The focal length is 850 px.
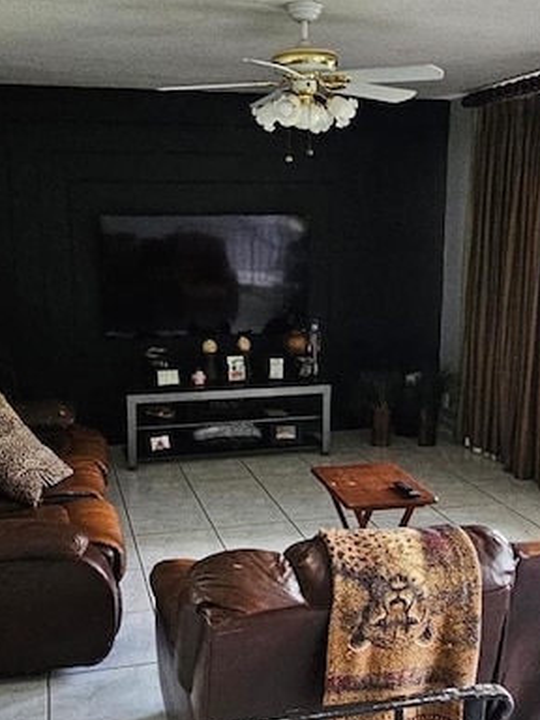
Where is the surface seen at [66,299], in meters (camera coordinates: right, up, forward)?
(-1.41, 0.42, 5.95)

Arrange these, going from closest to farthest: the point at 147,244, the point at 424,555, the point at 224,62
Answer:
1. the point at 424,555
2. the point at 224,62
3. the point at 147,244

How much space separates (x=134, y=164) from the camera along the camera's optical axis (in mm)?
5927

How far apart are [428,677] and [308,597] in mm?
380

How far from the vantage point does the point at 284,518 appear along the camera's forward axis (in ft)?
15.7

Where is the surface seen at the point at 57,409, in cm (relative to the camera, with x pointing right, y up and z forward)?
(-124, -29, 495)

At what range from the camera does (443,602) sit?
2.00 meters

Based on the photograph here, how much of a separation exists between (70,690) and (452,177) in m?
4.77

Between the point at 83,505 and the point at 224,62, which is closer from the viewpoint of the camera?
the point at 83,505

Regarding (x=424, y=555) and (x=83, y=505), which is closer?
(x=424, y=555)

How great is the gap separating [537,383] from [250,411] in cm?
196

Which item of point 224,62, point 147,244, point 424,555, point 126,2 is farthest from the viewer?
point 147,244

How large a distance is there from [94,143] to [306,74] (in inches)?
111

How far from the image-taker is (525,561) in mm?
2109

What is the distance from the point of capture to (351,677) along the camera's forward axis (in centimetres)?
199

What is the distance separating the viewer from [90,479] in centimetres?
410

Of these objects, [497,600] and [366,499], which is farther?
[366,499]

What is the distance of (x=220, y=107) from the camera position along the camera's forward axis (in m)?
5.99

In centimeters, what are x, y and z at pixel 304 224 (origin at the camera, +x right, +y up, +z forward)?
(25, 98, 622)

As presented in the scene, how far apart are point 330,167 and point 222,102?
36.0 inches

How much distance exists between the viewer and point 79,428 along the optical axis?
204 inches

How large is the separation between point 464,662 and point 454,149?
16.5 feet

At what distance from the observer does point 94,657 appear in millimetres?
3093
